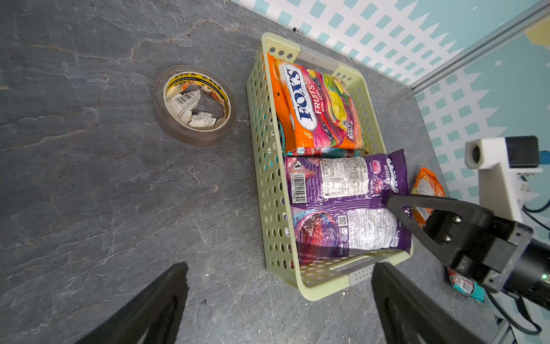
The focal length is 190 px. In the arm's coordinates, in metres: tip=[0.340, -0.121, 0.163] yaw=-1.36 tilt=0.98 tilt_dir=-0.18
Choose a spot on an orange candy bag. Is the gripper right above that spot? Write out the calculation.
Orange candy bag: pixel (314, 104)
Spot straight below the gripper: (211, 264)
Gap right in the image ≈ 0.095 m
Gap up in the image ≈ 0.184 m
Image right, in the arm's axes = (cos(yaw), sin(yaw)) = (cos(-1.36), sin(-1.36)) = (0.209, -0.978)
Image up, in the arm's axes = (-sin(yaw), cos(yaw)) = (0.978, 0.209)
Move = gap right × image right + gap up × image up = 0.095 × (0.209, -0.978) + 0.184 × (0.978, 0.209) = (0.200, -0.054) m
Target = tip + move = (0.340, -0.121) + (0.200, -0.054) = (0.540, -0.175) m
Distance to move = √(0.200² + (-0.054)²) = 0.207 m
Lined up (within 0.02 m)? 0.207 ≥ 0.02, so no
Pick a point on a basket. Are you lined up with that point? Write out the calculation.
Basket: pixel (321, 278)
Spot straight below the gripper: (211, 264)
Gap right in the image ≈ 0.097 m
Gap up in the image ≈ -0.014 m
Image right, in the arm's axes = (cos(yaw), sin(yaw)) = (cos(-1.36), sin(-1.36)) = (0.209, -0.978)
Image up, in the arm's axes = (-sin(yaw), cos(yaw)) = (0.978, 0.209)
Move = gap right × image right + gap up × image up = 0.097 × (0.209, -0.978) + (-0.014) × (0.978, 0.209) = (0.007, -0.098) m
Target = tip + move = (0.340, -0.121) + (0.007, -0.098) = (0.347, -0.219) m
Distance to move = √(0.007² + (-0.098)²) = 0.098 m
Lined up (within 0.02 m)? 0.098 ≥ 0.02, so no
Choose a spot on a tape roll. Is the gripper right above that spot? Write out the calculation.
Tape roll: pixel (180, 74)
Spot straight below the gripper: (211, 264)
Gap right in the image ≈ -0.070 m
Gap up in the image ≈ 0.207 m
Image right, in the arm's axes = (cos(yaw), sin(yaw)) = (cos(-1.36), sin(-1.36)) = (0.209, -0.978)
Image up, in the arm's axes = (-sin(yaw), cos(yaw)) = (0.978, 0.209)
Move = gap right × image right + gap up × image up = -0.070 × (0.209, -0.978) + 0.207 × (0.978, 0.209) = (0.188, 0.112) m
Target = tip + move = (0.340, -0.121) + (0.188, 0.112) = (0.528, -0.009) m
Distance to move = √(0.188² + 0.112²) = 0.219 m
Lined up (within 0.02 m)? 0.219 ≥ 0.02, so no
